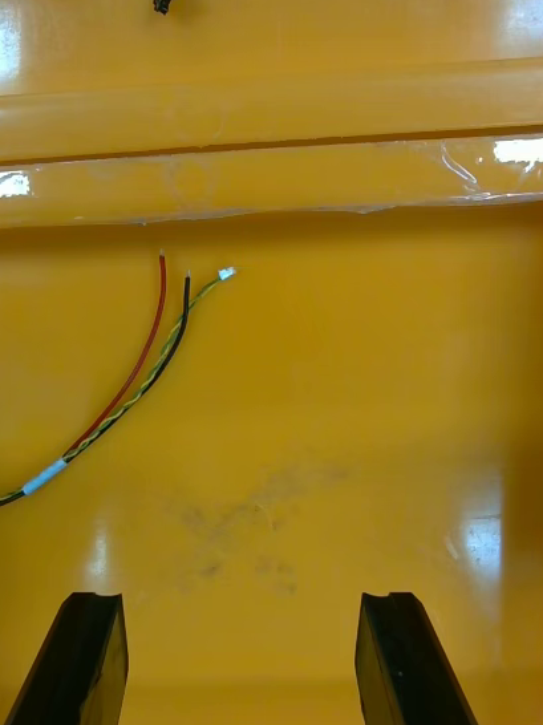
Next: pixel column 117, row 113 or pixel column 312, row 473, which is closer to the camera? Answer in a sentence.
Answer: It's pixel column 117, row 113.
